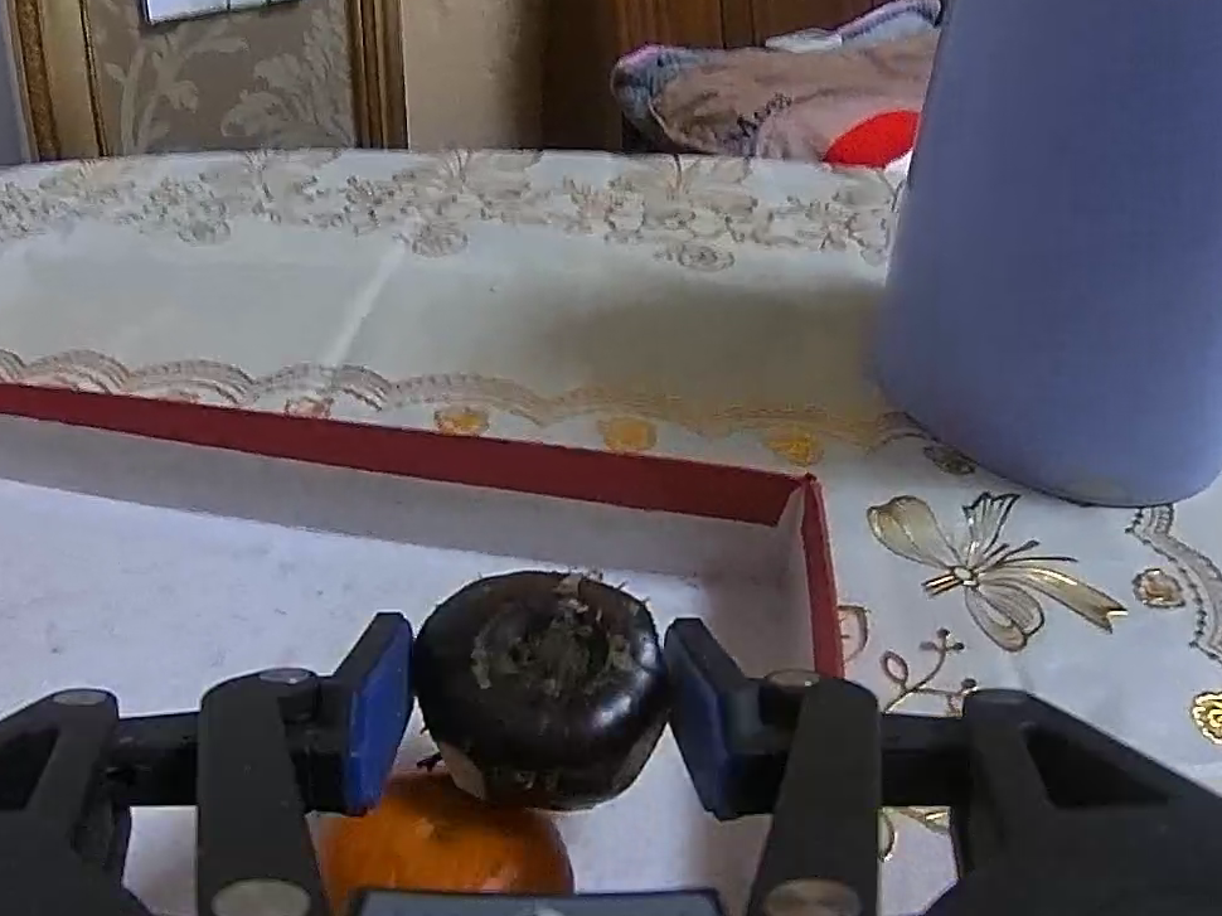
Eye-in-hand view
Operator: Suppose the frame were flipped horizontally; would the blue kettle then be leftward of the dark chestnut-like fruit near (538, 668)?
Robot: Yes
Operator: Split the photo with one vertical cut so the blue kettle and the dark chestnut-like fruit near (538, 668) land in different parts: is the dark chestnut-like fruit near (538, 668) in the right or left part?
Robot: Left
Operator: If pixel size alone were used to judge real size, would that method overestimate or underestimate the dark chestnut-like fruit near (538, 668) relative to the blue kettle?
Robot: Overestimate
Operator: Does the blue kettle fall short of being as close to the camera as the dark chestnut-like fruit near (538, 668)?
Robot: Yes
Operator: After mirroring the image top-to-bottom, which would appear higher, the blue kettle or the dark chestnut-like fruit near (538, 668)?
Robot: The dark chestnut-like fruit
